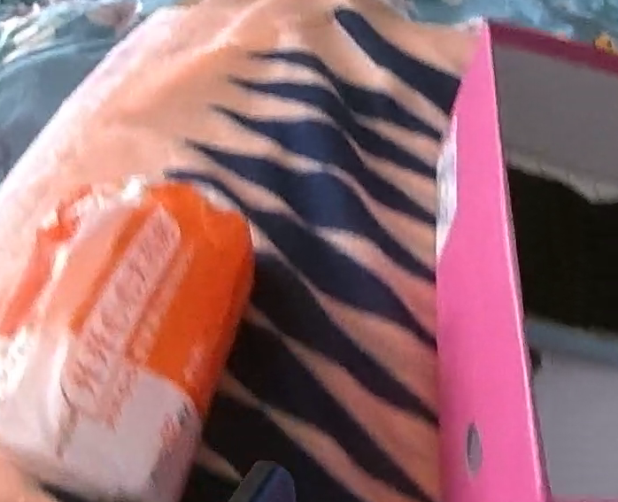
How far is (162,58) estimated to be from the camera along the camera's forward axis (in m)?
0.408

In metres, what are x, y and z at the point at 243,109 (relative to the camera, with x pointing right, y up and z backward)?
(-0.048, 0.097, -0.369)

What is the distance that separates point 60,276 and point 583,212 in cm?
26.5

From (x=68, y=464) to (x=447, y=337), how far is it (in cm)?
16.7

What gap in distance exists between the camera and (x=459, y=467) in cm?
18.8

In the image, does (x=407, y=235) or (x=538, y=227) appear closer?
(x=538, y=227)

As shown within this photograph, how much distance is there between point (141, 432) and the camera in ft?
0.580

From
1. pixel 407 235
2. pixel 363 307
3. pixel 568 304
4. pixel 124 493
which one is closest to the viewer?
pixel 124 493

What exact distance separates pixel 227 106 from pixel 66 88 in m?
0.264

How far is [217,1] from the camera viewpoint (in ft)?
1.578

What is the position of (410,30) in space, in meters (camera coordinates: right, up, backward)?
(0.080, 0.200, -0.460)

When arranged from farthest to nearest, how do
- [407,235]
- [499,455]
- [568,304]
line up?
[407,235], [568,304], [499,455]

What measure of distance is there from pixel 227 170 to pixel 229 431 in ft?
0.524

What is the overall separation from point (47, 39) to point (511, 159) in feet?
1.884

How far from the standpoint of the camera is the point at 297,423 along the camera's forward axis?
0.228 meters

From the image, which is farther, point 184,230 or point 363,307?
point 363,307

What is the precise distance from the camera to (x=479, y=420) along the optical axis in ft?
0.556

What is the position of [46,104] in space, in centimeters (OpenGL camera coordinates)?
(-28.2, 15.5, -51.0)

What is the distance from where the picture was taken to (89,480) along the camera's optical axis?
170mm

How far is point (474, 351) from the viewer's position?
0.189 m

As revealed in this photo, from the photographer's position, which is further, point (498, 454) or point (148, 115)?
point (148, 115)

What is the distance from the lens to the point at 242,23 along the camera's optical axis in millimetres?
422

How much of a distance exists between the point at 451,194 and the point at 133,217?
0.507ft
